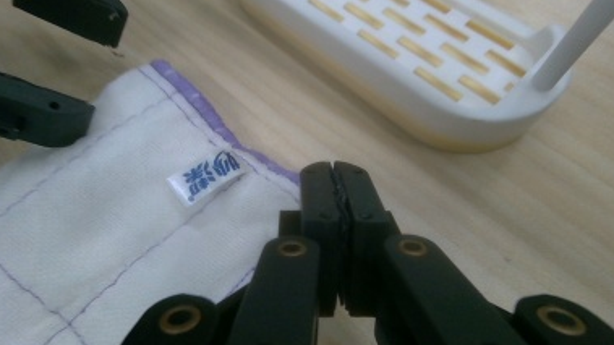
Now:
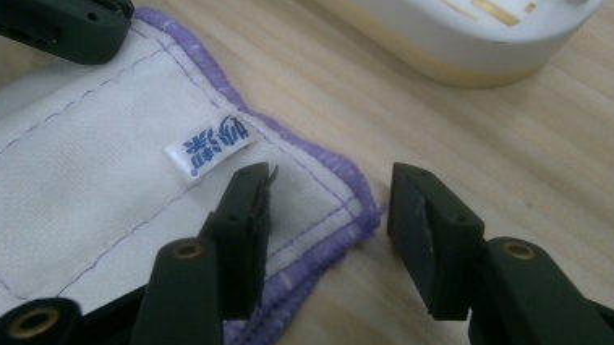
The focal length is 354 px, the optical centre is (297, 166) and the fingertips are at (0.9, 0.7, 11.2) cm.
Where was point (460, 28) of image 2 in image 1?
[444, 107]
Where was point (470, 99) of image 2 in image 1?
[457, 163]
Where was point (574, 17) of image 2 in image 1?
[541, 101]
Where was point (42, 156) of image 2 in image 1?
[69, 193]
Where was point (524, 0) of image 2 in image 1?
[504, 80]
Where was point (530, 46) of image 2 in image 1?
[505, 123]
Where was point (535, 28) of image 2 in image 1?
[510, 108]
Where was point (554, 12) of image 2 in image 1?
[525, 96]
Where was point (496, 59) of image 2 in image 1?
[477, 132]
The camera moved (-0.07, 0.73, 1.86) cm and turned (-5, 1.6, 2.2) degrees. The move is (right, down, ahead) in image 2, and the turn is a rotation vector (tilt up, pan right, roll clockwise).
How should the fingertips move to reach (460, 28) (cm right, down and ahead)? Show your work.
In image 1: (444, 107)
Lens distortion: small
Corrected for the turn = (444, 107) rotated by (5, -1.6, -2.2) degrees = (432, 70)
Shift in y = 70 - 28 = 42 px
Pixels from centre = 70 - 166 = -96 px
Depth = (focal length * move down - pixels from centre * move ahead) / shift = (354 * 0.73 - (-96) * 1.86) / 42 = (258.42 - (-178.56)) / 42 = 436.98 / 42 = 10.4 cm
Right of the camera = (x - centre x) * depth / focal length = (460 - 297) * 10.4 / 354 = 4.8 cm
Down from the camera = (y - centre y) * depth / focal length = (28 - 166) * 10.4 / 354 = -4.1 cm
Offset = (right, down, depth) - fingertips = (4.8, -4.1, 10.4) - (0.9, 0.7, 11.2) = (3.9, -4.8, -0.8) cm
Would the fingertips close on that exact spot? no
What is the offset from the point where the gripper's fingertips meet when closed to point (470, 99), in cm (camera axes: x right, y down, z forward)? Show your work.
In image 1: (457, 163)
Lens distortion: small
Corrected for the turn = (457, 163) rotated by (5, -1.6, -2.2) degrees = (445, 126)
Shift in y = 126 - 99 = 27 px
Pixels from centre = 126 - 166 = -40 px
Depth = (focal length * move down - pixels from centre * move ahead) / shift = (354 * 0.73 - (-40) * 1.86) / 27 = (258.42 - (-74.4)) / 27 = 332.82 / 27 = 12.3 cm
Right of the camera = (x - centre x) * depth / focal length = (470 - 297) * 12.3 / 354 = 6.0 cm
Down from the camera = (y - centre y) * depth / focal length = (99 - 166) * 12.3 / 354 = -2.3 cm
Offset = (right, down, depth) - fingertips = (6.0, -2.3, 12.3) - (0.9, 0.7, 11.2) = (5.1, -3.0, 1.1) cm
Would the fingertips close on that exact spot? no
